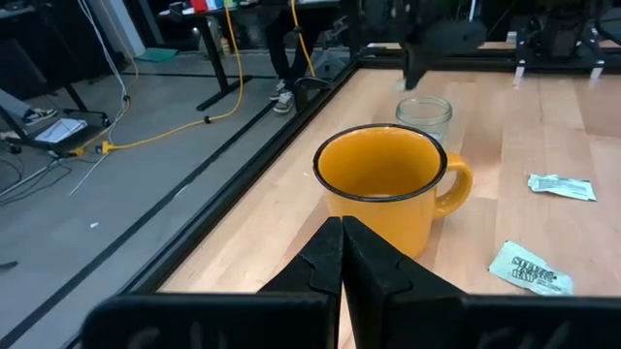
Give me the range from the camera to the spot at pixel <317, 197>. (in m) 0.4m
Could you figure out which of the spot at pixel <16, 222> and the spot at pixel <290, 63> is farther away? The spot at pixel <290, 63>
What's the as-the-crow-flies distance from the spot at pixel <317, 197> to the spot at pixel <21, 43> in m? 4.2m
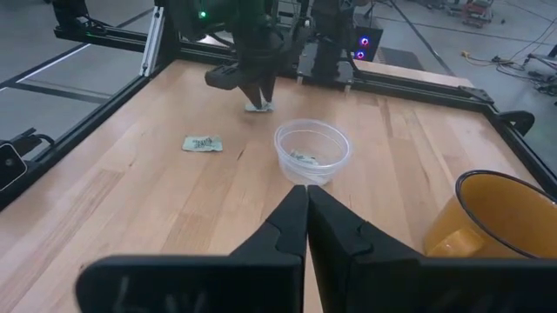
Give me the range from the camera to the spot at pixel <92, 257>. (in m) 0.3m
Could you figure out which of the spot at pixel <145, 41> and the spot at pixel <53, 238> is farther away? The spot at pixel <145, 41>
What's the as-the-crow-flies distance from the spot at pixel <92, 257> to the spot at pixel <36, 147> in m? 0.2m
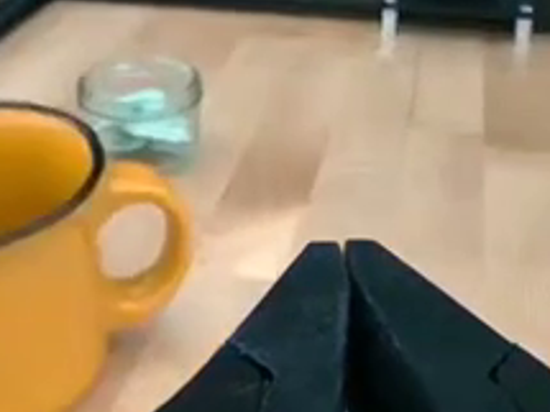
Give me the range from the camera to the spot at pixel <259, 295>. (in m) 0.4m
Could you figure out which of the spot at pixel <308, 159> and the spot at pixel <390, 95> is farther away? The spot at pixel <390, 95>
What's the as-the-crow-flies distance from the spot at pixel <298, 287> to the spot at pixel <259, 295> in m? 0.3m
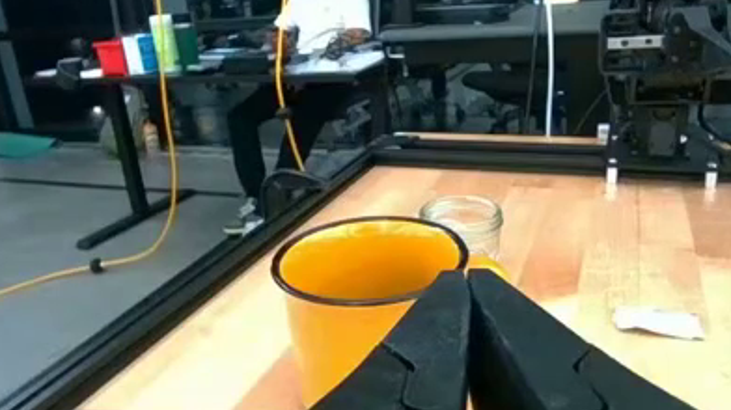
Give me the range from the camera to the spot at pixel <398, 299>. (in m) 0.3m
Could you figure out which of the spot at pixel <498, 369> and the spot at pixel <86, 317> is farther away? The spot at pixel <86, 317>
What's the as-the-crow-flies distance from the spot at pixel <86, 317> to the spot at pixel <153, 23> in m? 1.2m
